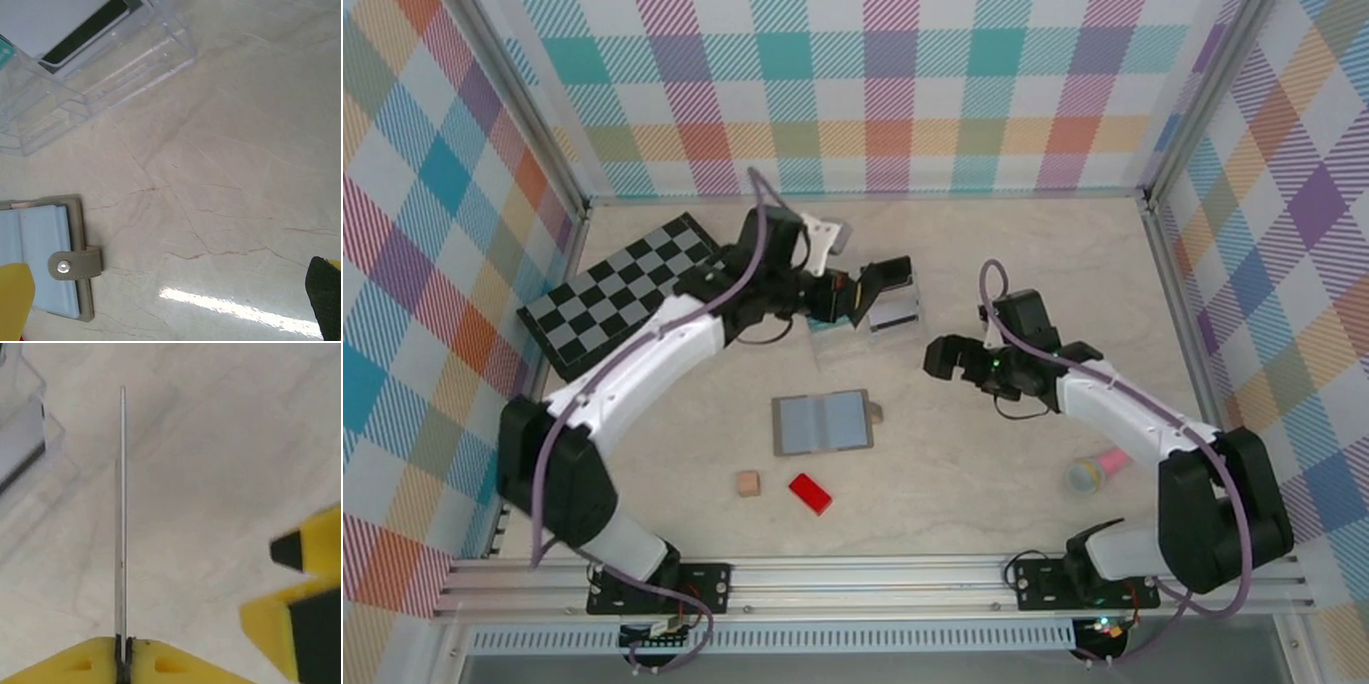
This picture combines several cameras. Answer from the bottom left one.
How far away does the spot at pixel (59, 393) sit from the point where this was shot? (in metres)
0.355 metres

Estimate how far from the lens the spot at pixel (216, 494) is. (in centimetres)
40.4 centimetres

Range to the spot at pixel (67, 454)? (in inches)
13.6 inches

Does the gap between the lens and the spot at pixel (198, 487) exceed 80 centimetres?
no

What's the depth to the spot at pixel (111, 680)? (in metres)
0.074 metres

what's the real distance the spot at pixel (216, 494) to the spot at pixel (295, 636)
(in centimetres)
20.1 centimetres

